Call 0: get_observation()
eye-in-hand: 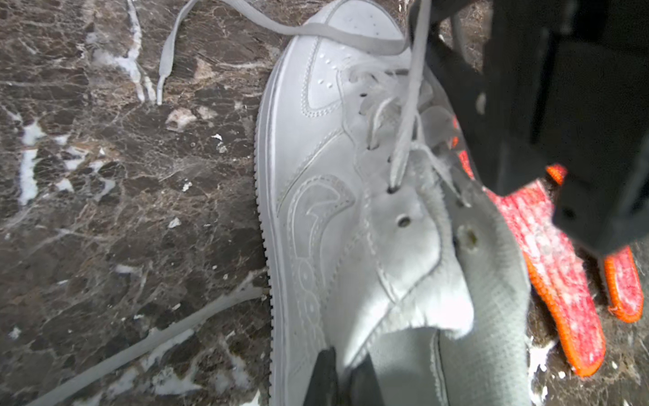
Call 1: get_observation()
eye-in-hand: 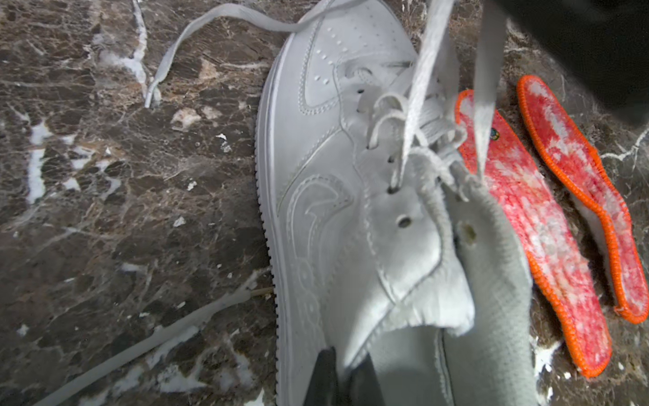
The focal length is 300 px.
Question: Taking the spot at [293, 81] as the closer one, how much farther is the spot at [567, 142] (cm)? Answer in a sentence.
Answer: My estimate is 13.7 cm.

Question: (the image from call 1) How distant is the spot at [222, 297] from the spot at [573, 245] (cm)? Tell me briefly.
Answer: Somewhere around 25.6 cm.

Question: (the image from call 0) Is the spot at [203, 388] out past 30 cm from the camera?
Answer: no

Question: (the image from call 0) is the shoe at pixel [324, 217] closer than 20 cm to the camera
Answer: yes

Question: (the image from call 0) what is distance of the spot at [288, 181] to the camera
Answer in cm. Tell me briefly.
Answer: Maybe 14.9 cm.

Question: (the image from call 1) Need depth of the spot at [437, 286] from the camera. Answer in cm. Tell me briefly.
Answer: 7.8 cm.

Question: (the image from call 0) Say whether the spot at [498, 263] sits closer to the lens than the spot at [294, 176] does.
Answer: yes

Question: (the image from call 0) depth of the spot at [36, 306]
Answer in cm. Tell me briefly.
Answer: 13.8 cm from the camera.

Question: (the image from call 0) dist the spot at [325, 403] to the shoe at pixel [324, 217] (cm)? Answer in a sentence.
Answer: The distance is about 6.0 cm.

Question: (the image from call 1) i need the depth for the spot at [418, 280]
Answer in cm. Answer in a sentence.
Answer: The depth is 7.7 cm.

